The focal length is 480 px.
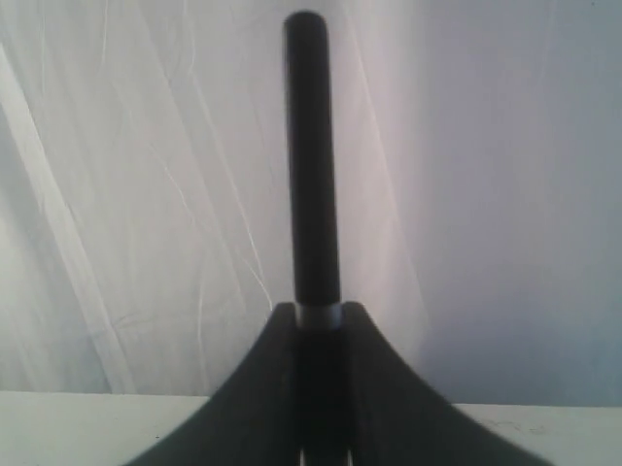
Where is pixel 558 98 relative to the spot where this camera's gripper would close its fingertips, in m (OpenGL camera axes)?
(0.223, 0.137, -0.317)

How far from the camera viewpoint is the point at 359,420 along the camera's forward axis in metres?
0.081

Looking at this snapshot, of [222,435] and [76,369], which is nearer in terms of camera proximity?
[222,435]

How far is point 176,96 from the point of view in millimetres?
638

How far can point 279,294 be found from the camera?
2.131 ft

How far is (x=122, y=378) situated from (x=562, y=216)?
750mm

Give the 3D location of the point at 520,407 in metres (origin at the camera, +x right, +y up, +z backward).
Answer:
(0.199, -0.185, -0.458)

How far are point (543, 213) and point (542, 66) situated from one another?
137 millimetres

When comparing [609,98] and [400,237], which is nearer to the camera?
[609,98]

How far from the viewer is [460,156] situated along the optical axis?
48.8 centimetres

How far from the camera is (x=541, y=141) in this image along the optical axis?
451 mm

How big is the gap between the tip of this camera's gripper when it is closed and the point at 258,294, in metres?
0.558

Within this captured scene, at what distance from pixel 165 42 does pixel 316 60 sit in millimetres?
597

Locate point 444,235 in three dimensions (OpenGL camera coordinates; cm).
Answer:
(14.5, -2.5, -51.7)

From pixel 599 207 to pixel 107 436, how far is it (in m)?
0.609

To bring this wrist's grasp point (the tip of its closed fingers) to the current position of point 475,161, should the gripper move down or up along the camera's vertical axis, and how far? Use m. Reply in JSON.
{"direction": "up", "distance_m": 0.085}

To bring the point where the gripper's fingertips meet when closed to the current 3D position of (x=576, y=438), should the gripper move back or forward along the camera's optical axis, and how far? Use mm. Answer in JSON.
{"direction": "forward", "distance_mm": 284}

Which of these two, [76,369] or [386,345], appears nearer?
[386,345]

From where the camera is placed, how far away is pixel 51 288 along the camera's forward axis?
0.877m

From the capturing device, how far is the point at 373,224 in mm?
555

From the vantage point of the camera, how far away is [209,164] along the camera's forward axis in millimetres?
645

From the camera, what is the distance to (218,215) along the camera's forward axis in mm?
662

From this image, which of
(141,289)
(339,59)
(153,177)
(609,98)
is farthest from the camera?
(141,289)

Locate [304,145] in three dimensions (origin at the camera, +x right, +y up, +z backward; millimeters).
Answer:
(-1, 13, -90)

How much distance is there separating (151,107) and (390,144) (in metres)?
0.345

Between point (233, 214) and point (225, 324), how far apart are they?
17.5 centimetres

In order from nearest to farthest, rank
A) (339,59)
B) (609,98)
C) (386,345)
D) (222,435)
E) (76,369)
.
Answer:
(222,435), (386,345), (609,98), (339,59), (76,369)
